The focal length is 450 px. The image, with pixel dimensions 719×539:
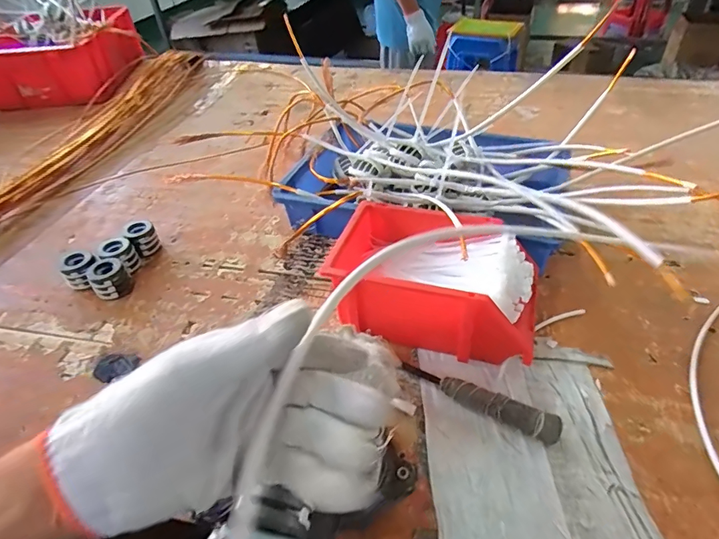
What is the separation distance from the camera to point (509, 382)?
52.2 cm

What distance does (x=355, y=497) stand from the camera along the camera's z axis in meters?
0.241

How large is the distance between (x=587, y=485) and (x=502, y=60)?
2.577 metres

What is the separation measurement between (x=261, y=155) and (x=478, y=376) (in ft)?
2.202

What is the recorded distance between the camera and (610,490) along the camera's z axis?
16.75 inches

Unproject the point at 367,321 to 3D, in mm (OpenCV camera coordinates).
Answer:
(11, 63, 549)

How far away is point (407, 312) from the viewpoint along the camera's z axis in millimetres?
528

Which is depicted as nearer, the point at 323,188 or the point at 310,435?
the point at 310,435

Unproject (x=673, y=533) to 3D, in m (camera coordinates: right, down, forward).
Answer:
(0.287, 0.242, 0.395)

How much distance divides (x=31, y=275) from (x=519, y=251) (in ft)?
2.411

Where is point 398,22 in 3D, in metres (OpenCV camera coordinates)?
(0.166, -1.033, 1.875)

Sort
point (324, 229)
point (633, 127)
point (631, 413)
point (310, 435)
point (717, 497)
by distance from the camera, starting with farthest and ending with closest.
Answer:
point (633, 127), point (324, 229), point (631, 413), point (717, 497), point (310, 435)

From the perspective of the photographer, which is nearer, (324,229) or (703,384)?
(703,384)

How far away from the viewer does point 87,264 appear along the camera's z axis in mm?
686

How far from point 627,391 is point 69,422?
533 mm

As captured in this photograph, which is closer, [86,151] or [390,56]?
[86,151]

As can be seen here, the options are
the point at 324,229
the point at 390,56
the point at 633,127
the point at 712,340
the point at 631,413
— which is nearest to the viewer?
the point at 631,413

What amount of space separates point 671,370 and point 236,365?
53.3cm

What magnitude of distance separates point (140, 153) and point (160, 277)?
0.473 m

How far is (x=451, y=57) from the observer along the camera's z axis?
8.696 ft

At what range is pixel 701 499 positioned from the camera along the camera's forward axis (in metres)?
0.413

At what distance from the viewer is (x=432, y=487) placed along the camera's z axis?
0.444 metres

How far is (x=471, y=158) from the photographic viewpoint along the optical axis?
0.727 metres
